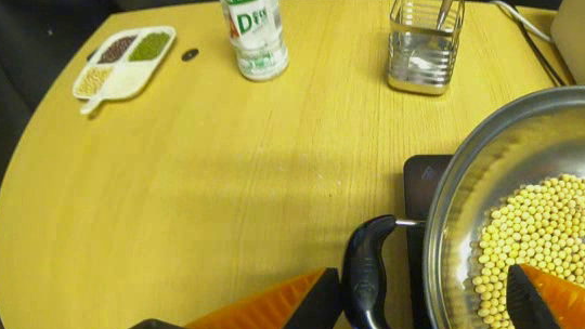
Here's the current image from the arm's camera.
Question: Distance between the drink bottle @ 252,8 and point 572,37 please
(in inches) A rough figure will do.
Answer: 16 inches

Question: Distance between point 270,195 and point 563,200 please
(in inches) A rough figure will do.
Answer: 10 inches

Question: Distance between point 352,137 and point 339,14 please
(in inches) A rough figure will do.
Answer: 10 inches

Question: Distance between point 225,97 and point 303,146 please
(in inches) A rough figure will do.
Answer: 5 inches

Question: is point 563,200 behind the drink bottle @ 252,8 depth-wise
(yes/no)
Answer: No

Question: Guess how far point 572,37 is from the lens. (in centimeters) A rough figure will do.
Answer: 30 centimeters

